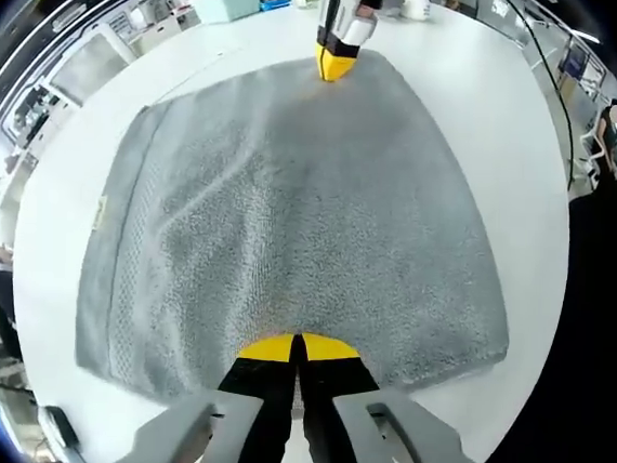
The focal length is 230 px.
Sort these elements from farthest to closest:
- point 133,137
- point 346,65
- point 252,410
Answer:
point 133,137, point 346,65, point 252,410

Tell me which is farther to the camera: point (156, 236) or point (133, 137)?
point (133, 137)

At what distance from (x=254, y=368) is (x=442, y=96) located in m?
0.303

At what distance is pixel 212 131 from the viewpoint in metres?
0.181

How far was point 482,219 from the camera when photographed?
0.137 meters

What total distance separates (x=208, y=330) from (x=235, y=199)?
8.8cm

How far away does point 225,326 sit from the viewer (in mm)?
119

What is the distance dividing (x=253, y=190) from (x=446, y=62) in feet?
1.253

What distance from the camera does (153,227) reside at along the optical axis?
0.499 feet

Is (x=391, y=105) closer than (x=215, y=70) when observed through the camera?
Yes

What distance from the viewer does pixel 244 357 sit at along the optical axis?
0.082m

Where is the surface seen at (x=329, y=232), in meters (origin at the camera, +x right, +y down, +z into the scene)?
(0.013, 0.000, 0.140)

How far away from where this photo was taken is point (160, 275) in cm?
13.3

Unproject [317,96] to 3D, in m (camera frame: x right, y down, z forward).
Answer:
(0.009, -0.129, 0.193)

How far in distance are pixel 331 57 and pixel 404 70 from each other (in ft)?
0.411

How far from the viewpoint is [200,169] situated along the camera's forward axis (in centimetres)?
16.6

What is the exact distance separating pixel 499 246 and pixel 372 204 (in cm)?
10.8

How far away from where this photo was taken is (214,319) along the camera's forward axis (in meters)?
0.121

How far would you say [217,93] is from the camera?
0.207 m

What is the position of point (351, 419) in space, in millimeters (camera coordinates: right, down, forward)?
(12, 52, 47)

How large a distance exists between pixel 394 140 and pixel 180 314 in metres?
0.201

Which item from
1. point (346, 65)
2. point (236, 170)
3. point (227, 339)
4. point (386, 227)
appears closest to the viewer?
point (227, 339)

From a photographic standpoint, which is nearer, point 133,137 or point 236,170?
point 236,170
